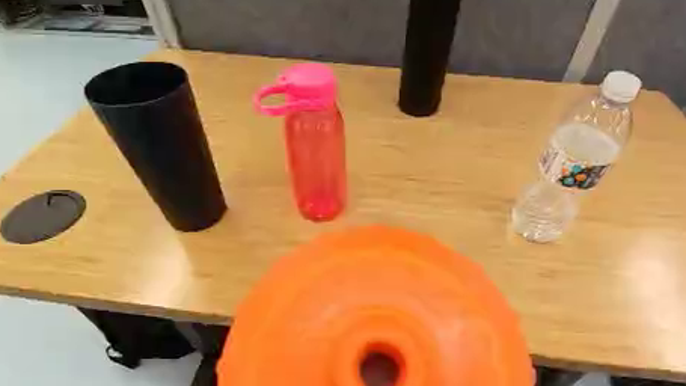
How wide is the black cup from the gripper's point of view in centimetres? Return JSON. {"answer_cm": 7.8}
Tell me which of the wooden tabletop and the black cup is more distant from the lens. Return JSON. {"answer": "wooden tabletop"}
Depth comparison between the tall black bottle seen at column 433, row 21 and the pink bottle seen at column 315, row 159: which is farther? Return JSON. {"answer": "tall black bottle"}
